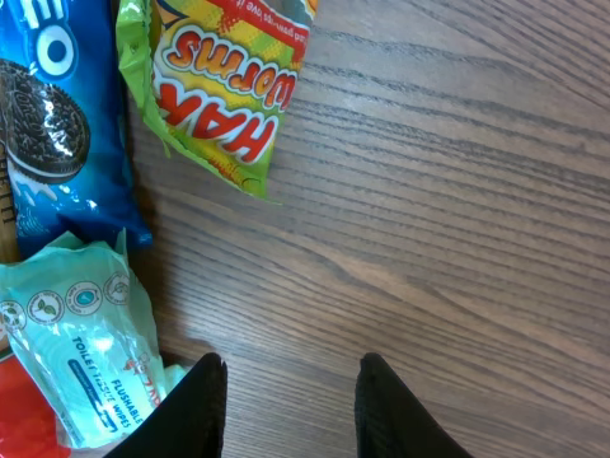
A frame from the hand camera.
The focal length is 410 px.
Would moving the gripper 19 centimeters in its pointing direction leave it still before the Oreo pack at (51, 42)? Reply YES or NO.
NO
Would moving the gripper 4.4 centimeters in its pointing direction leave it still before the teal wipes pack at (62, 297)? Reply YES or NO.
YES
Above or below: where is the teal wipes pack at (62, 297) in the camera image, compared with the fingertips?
In the camera image, the teal wipes pack at (62, 297) is above the fingertips.
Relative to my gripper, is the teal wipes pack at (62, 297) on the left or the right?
I'm going with left.
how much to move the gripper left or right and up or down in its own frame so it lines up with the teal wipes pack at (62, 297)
It's 9.2 centimeters to the left and 2.8 centimeters down.
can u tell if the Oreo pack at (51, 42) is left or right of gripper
I'm going with left.
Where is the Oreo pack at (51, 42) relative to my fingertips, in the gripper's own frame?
Measured from the fingertips in the end effector's frame, the Oreo pack at (51, 42) lies 8.5 centimeters to the left, 6.8 centimeters up and 9.4 centimeters forward.
